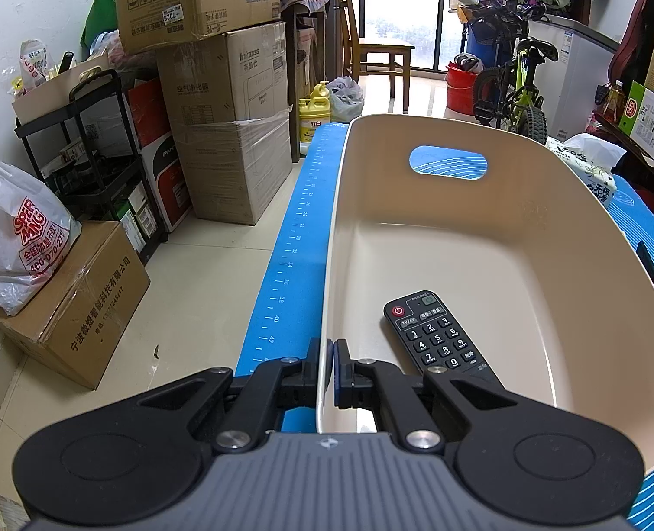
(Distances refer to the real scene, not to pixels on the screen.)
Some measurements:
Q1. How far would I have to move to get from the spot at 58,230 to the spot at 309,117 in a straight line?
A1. 43.1 in

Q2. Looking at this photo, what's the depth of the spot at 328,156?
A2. 17.4 in

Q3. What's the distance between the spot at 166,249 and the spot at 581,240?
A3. 42.2 in

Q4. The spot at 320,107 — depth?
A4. 51.9 in

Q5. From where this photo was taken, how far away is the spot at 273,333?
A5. 9.8 in

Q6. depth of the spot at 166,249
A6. 38.5 in

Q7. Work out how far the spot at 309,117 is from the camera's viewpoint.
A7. 52.3 in

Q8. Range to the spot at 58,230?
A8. 23.5 in

